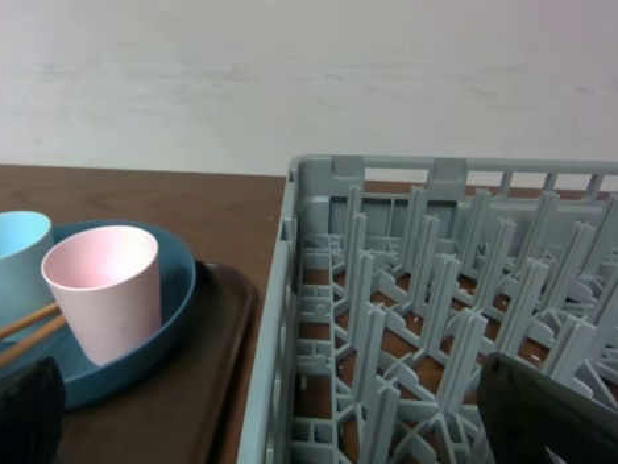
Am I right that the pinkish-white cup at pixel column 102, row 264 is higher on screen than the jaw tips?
Yes.
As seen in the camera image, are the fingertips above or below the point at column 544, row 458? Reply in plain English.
In the camera image, the fingertips are above the point at column 544, row 458.
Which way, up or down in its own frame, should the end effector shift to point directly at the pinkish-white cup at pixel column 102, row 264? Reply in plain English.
In the gripper frame, pointing straight at the pinkish-white cup at pixel column 102, row 264 requires the gripper to move down.
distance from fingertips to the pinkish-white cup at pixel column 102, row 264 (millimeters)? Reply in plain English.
The pinkish-white cup at pixel column 102, row 264 is located 247 mm from the end effector's fingertips.
